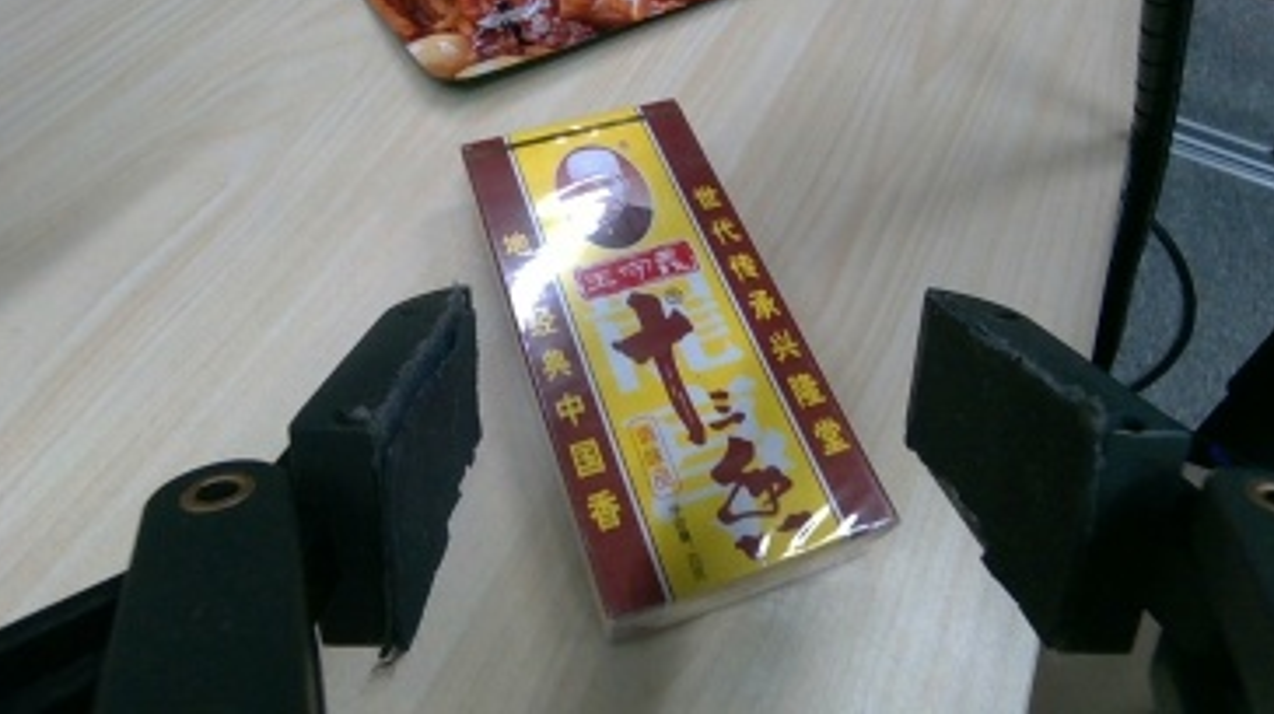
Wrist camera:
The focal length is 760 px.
The packet near column 719, row 477 is roughly 6 centimetres across.
As far as I can tell, the packet near column 719, row 477 is 15 centimetres from the camera.
